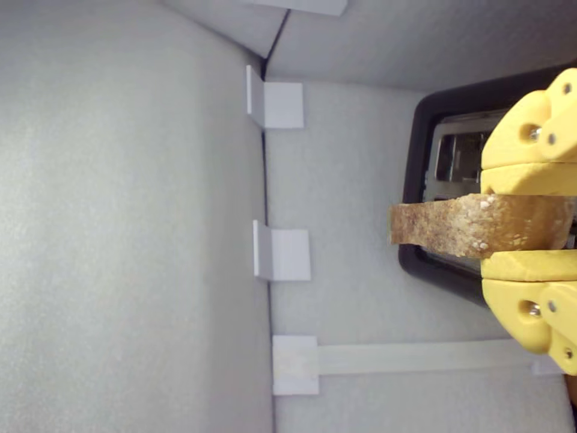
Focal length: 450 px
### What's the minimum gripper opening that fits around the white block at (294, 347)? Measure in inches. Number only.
2

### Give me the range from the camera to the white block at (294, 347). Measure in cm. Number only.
58

